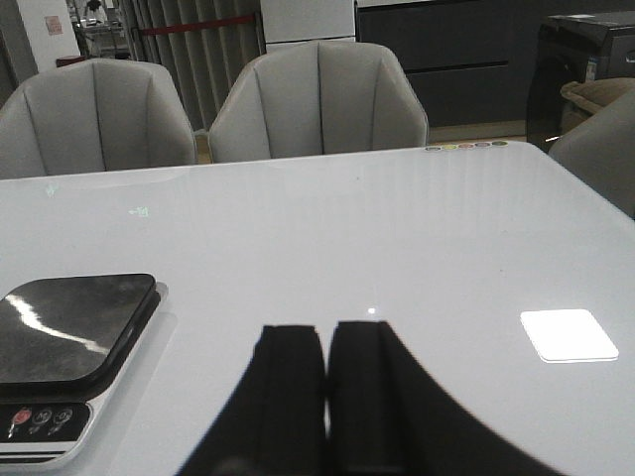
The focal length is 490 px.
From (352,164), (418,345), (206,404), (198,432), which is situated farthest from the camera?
(352,164)

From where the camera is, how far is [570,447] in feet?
0.991

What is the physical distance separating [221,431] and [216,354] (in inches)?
13.67

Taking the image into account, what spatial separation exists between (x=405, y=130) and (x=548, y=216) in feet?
1.667

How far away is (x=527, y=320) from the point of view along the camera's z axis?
1.371 ft

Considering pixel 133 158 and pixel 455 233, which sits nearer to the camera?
pixel 455 233

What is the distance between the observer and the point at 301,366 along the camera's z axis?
97 mm

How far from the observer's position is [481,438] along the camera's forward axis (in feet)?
0.234

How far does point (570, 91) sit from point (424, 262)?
1.409 meters

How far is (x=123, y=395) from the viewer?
0.375m

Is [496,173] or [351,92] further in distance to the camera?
[351,92]

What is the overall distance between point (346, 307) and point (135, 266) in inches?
10.41

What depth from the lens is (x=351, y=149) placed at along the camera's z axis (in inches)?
45.96

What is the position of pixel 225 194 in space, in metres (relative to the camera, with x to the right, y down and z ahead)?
(-0.137, -0.049, 0.756)

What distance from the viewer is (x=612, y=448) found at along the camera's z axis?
0.298 meters

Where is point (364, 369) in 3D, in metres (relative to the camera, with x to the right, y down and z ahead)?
(0.010, 0.029, 0.098)

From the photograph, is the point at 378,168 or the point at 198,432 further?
the point at 378,168

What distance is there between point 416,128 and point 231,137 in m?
0.411

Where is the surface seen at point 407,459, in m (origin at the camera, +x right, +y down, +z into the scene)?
(0.014, 0.035, 0.074)

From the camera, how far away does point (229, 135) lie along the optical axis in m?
1.111

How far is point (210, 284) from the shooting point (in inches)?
20.31

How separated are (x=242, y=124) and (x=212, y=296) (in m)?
0.708

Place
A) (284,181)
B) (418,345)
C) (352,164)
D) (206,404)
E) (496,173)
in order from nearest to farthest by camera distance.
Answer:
(206,404) < (418,345) < (496,173) < (284,181) < (352,164)
